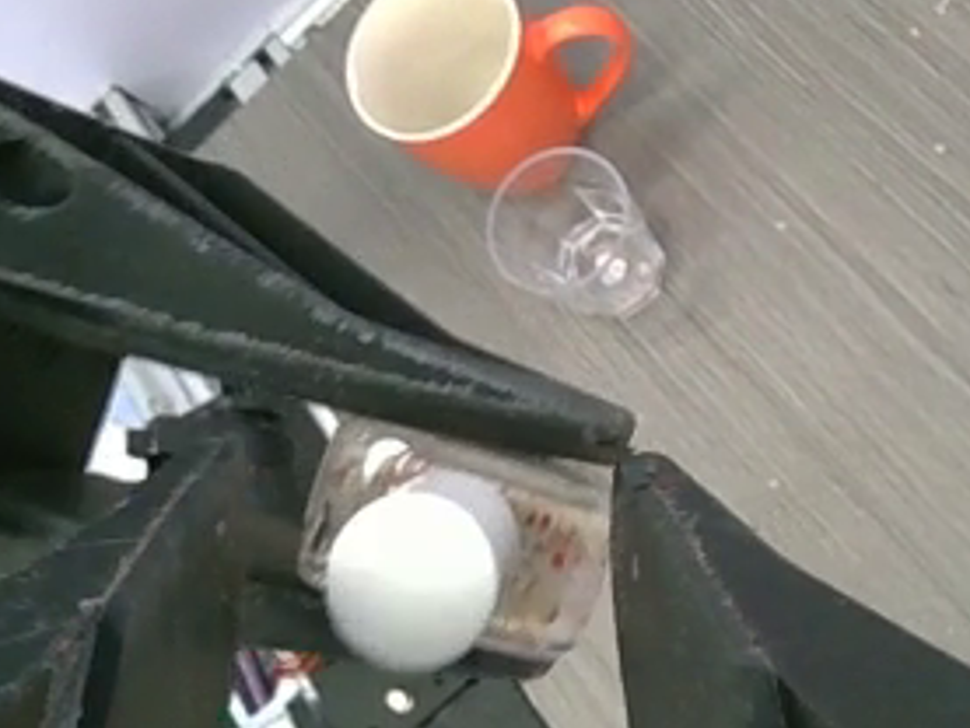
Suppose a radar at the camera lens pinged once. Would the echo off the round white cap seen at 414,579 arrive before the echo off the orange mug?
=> Yes
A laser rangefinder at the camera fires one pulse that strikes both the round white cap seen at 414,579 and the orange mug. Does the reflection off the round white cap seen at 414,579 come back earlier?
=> Yes
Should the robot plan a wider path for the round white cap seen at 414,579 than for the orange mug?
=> No
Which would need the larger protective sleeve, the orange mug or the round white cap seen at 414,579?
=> The orange mug
